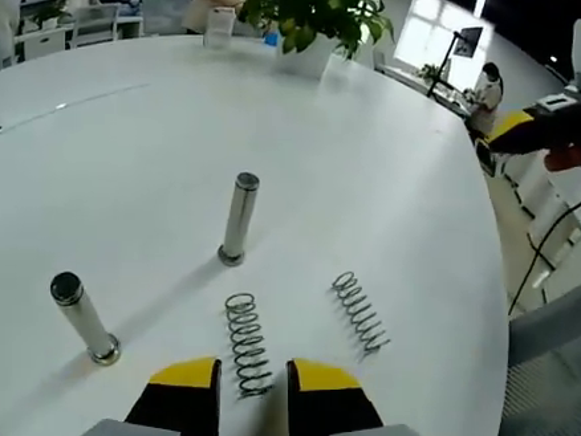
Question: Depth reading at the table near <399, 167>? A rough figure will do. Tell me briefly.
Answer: Close to 0.36 meters.

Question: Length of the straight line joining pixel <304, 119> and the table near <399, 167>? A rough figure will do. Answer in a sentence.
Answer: It comes to 0.15 meters.

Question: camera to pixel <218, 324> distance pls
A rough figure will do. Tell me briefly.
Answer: 0.13 meters from the camera.

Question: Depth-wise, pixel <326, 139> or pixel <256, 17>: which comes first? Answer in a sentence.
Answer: Pixel <326, 139> is closer.

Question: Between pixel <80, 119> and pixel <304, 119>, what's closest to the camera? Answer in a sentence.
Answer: The closer one is pixel <80, 119>.

